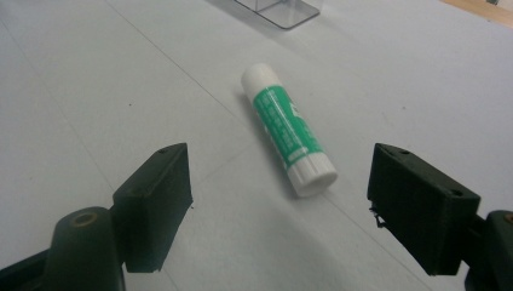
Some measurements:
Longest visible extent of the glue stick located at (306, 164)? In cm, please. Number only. 9.7
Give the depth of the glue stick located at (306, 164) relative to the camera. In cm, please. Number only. 14.4
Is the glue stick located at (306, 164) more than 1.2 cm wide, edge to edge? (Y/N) Y
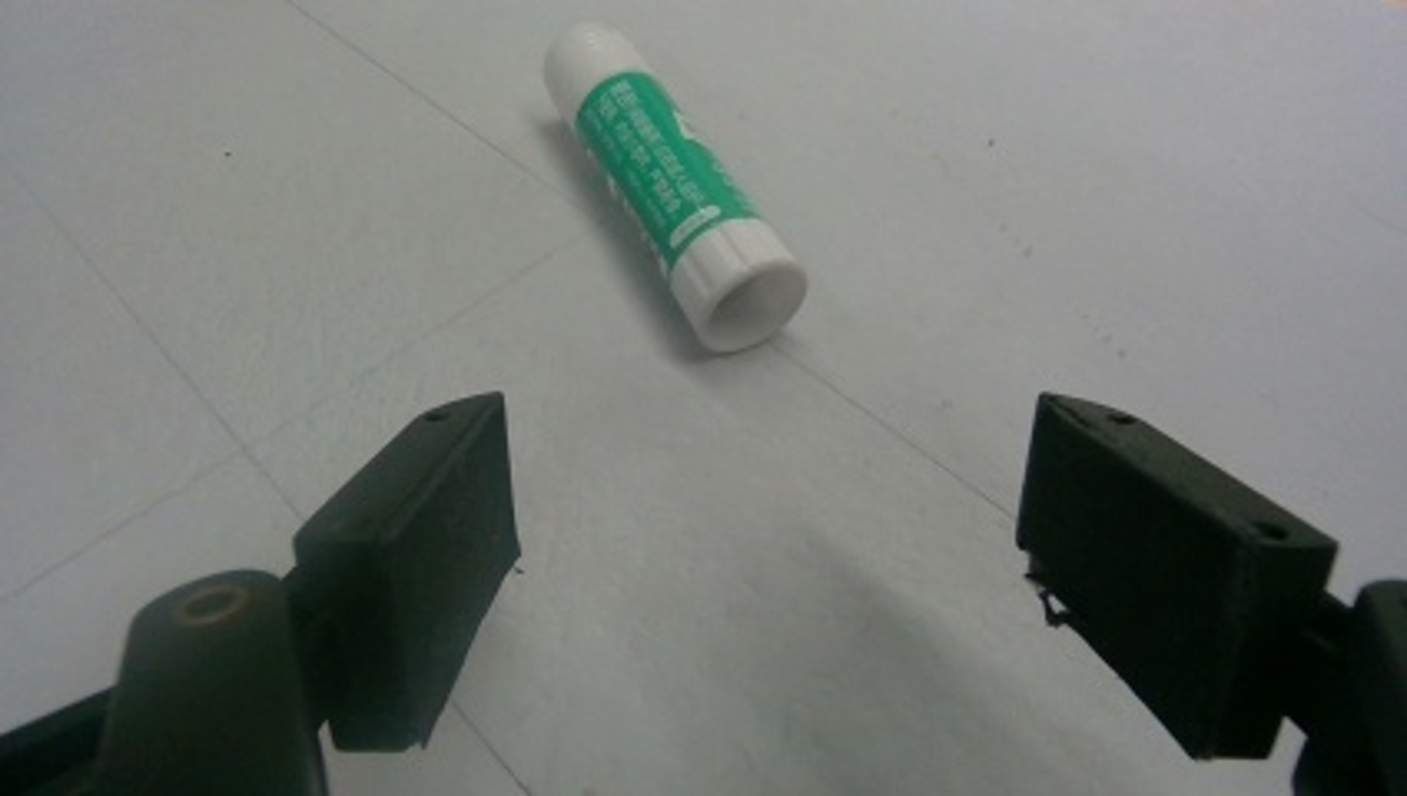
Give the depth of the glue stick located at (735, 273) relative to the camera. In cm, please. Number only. 14.1
